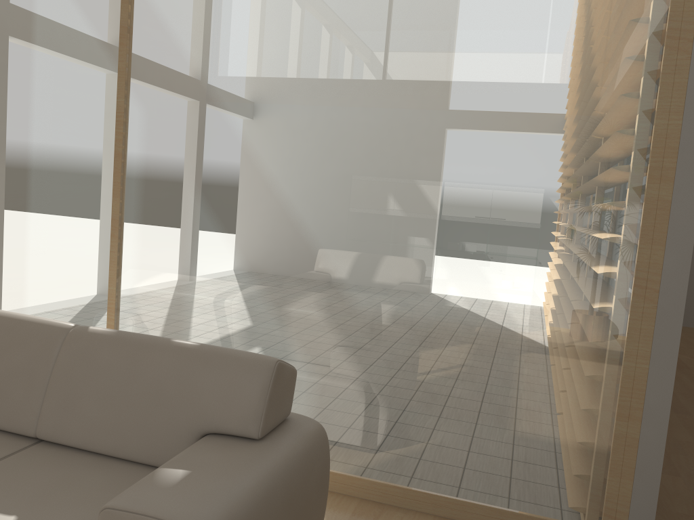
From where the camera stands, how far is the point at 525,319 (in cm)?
263

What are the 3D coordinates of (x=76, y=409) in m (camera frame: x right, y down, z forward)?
(-1.00, 0.56, 2.23)

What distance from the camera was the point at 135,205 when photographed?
317 cm

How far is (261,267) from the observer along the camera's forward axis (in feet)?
9.78

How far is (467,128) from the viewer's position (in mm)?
2641

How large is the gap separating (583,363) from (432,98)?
1327 millimetres

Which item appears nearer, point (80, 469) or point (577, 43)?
point (80, 469)

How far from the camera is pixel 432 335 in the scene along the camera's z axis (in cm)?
275

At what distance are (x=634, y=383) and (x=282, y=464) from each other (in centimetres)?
152

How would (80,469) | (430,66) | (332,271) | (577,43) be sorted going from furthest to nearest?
1. (332,271)
2. (430,66)
3. (577,43)
4. (80,469)

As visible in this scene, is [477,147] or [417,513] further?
[417,513]

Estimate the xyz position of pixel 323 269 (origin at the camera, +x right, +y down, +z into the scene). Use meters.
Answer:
(-0.11, 0.04, 2.88)

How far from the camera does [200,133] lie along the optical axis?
303 cm

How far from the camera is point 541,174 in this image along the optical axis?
2565mm

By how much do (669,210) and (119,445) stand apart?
2.31 m

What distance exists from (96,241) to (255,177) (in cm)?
102

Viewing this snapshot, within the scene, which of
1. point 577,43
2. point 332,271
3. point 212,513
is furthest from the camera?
point 332,271

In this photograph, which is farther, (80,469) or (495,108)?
(495,108)

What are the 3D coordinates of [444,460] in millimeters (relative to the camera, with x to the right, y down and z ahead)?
(452, 925, 2776)

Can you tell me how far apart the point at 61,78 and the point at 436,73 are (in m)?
2.06

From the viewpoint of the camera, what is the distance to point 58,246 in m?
3.36

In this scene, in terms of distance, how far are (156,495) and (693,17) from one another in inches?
101

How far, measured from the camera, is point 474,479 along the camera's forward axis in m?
2.74
